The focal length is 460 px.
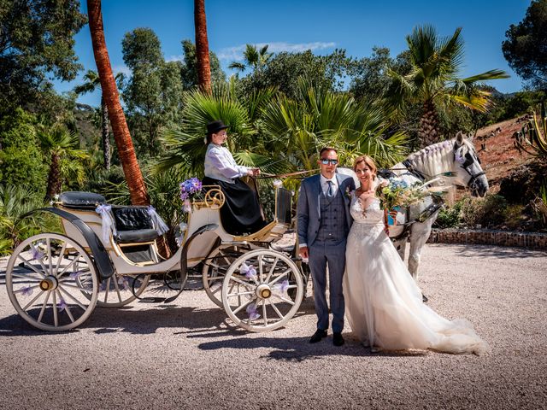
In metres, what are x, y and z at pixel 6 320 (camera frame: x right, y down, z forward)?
(-3.14, 1.36, 5.43)

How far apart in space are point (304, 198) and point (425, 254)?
549 centimetres

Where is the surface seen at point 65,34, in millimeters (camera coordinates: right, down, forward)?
(-9016, -7387, 20047)

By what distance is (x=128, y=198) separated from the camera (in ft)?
28.2

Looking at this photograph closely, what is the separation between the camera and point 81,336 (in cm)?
482

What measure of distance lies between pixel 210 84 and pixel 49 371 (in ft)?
18.1

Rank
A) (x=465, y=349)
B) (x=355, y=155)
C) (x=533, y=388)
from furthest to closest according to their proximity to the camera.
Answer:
1. (x=355, y=155)
2. (x=465, y=349)
3. (x=533, y=388)

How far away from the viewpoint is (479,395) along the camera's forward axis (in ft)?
10.7

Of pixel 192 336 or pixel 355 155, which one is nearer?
pixel 192 336

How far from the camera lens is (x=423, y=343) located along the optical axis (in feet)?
13.3

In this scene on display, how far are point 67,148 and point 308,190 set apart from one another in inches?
744

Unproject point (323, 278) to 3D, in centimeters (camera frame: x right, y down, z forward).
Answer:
(48, 71, 443)

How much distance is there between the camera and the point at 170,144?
24.8 feet

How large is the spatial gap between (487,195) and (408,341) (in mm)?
9176

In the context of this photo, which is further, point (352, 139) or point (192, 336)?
point (352, 139)

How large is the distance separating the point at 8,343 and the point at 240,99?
5587 mm

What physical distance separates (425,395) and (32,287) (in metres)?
4.21

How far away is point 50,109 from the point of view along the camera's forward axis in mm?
21688

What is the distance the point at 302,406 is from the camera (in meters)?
3.18

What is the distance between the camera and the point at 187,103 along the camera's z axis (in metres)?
7.40

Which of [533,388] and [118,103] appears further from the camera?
[118,103]

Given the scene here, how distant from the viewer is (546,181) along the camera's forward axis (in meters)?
10.4

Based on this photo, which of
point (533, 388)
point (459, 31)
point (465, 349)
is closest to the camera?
point (533, 388)
